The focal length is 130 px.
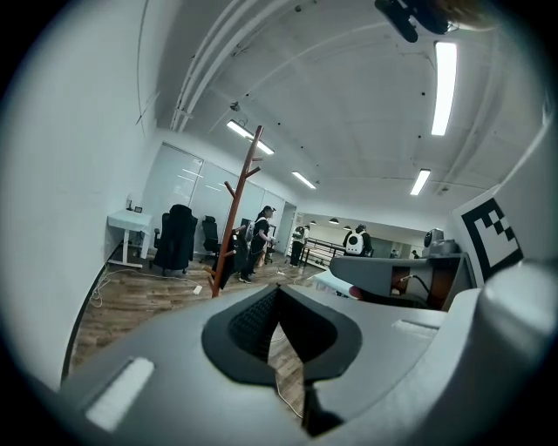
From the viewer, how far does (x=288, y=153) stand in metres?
3.831

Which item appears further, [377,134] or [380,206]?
[380,206]

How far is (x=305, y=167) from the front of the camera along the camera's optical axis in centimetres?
445.6

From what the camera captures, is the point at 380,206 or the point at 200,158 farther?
the point at 380,206

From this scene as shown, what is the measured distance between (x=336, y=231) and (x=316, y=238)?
941 mm

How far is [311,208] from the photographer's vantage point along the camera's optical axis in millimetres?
5224

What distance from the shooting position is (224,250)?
0.562 meters

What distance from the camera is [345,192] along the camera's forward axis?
4498 millimetres

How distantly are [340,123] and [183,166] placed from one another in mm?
3555

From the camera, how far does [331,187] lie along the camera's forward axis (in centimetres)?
482.9

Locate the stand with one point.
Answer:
[234, 212]

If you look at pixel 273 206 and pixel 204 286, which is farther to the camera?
pixel 273 206

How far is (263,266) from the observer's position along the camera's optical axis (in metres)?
3.560

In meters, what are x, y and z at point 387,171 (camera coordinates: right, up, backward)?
(3.299, 1.515, -3.183)

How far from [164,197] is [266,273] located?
2939 millimetres

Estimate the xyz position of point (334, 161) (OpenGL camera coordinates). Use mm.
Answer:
(1735, 1859, -3727)

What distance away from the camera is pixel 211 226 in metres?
2.982

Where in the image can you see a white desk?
[129, 227]

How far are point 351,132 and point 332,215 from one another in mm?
2927
